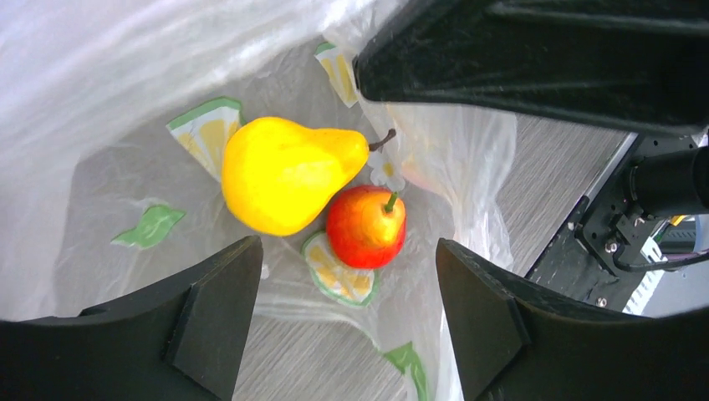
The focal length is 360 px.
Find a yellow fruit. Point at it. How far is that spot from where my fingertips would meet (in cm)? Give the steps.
Where the fingertips would meet: pixel (346, 246), depth ≈ 14.9 cm
Yellow fruit: pixel (291, 163), depth ≈ 20.9 cm
Forward = object depth − fingertip depth = 20.9 − 14.9 = 6.0 cm
Right of the fingertips ≈ -3.3 cm
Down from the fingertips ≈ -4.0 cm
Distance = √(forward² + right² + down²) = √(6.0² + (-3.3)² + (-4.0)²) = 7.9 cm
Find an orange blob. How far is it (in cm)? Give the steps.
Pixel: (365, 229)
Opposite edges: (366, 185), (366, 268)
Span in the image = 268 − 185 = 83 px
Real span ≈ 5.5 cm
Depth = focal length × real span ÷ span in the image = 360 × 5.5 ÷ 83 = 23.9 cm
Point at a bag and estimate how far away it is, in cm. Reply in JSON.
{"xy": [111, 73], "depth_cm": 24.4}
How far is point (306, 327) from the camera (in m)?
0.266
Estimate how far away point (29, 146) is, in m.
0.226
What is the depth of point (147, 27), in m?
0.254
